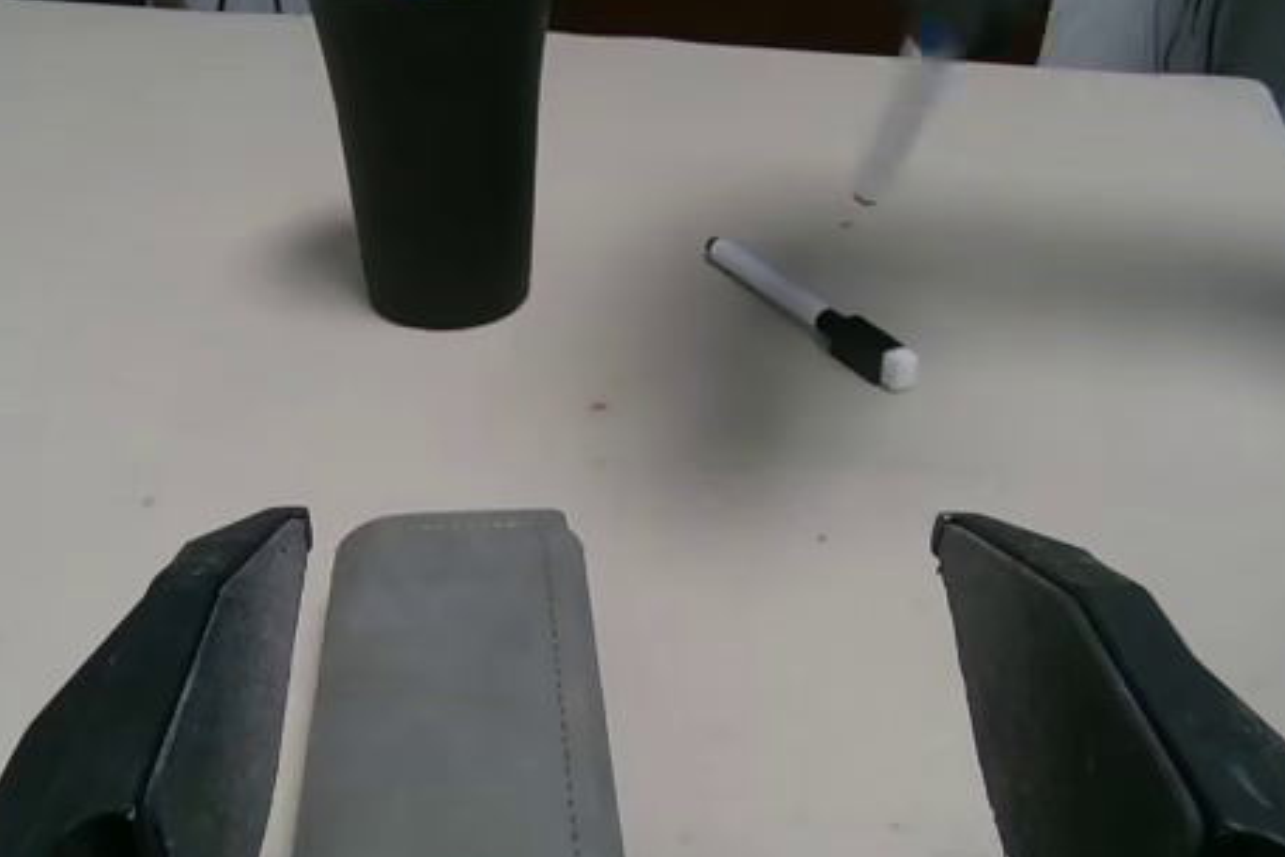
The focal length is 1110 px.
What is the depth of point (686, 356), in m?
0.365
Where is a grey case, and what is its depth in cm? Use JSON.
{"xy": [455, 818], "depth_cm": 18.8}
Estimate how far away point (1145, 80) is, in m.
0.589
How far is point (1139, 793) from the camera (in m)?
0.079
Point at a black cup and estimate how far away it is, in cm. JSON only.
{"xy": [438, 66], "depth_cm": 32.5}
